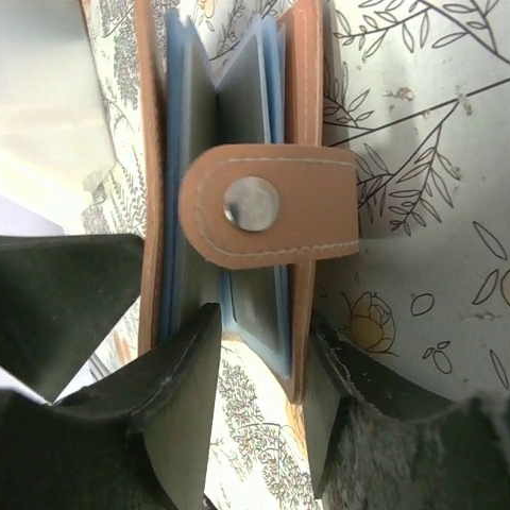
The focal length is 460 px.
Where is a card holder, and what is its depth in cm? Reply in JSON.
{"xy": [305, 174], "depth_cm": 9.4}
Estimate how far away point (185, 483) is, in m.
0.092
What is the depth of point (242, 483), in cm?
24.2
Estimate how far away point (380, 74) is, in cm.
10.5
